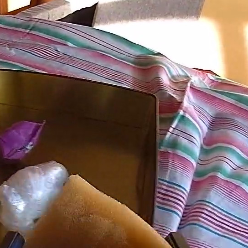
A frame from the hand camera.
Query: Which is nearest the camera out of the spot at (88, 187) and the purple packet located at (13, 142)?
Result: The spot at (88, 187) is closest.
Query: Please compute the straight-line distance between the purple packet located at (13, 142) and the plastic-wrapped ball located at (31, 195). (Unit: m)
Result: Around 0.061 m.
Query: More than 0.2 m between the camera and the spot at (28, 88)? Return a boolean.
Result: True
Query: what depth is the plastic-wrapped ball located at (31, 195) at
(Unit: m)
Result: I'd say 0.205 m.
